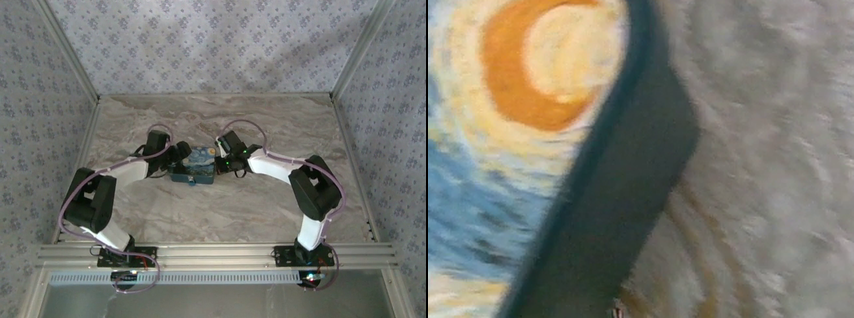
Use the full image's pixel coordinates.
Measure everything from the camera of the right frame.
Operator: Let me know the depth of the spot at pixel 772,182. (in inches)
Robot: Around 5.3 in
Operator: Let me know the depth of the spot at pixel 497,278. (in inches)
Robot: Around 2.7 in
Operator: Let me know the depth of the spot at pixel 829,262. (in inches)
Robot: Around 5.0 in
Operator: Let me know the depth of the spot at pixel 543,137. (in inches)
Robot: Around 2.7 in
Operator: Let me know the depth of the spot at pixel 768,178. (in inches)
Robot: Around 5.3 in
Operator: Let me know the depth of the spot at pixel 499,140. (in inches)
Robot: Around 2.7 in
